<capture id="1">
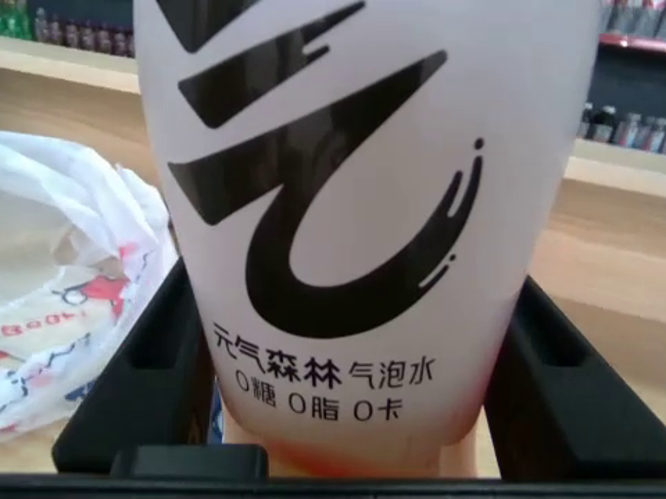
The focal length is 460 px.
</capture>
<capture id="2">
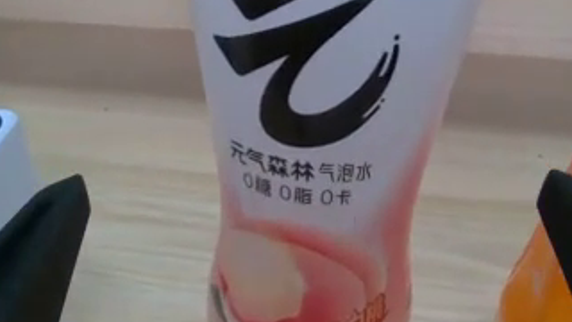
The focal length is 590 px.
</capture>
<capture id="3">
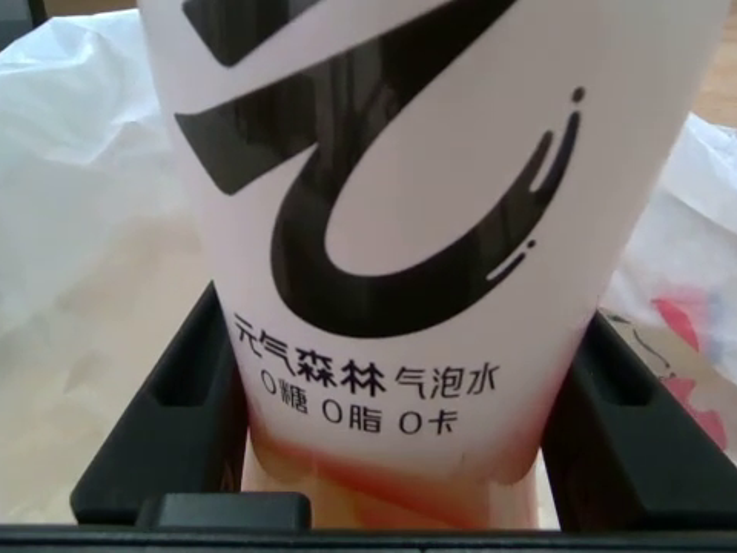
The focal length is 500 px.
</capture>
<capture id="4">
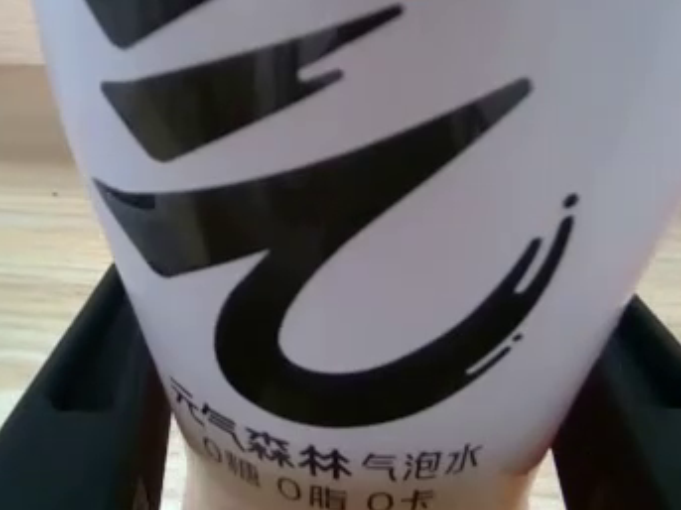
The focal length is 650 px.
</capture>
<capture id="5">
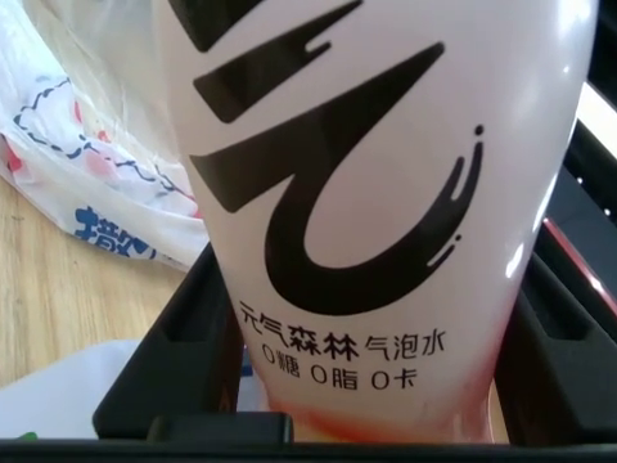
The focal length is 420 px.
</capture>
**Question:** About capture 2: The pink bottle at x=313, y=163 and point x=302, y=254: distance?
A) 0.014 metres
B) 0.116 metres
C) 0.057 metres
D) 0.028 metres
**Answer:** D

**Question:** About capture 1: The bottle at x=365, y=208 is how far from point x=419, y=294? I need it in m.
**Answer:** 0.016 metres

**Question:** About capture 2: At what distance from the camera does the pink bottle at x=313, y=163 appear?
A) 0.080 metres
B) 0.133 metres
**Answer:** B

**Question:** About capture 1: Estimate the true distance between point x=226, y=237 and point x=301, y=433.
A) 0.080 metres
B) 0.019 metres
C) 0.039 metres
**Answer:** C

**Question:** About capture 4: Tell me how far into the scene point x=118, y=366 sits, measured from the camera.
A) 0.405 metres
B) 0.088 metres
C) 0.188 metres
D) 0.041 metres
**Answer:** B

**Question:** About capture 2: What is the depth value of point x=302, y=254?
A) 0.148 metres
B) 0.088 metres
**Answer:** A

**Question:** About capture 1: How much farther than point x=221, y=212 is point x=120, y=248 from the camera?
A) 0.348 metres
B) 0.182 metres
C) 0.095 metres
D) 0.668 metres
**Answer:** A

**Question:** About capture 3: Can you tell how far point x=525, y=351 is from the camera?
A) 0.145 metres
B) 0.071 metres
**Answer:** B

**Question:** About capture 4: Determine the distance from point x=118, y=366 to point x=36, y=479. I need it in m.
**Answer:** 0.021 metres

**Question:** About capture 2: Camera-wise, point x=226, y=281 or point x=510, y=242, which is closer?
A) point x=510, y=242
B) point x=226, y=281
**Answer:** B

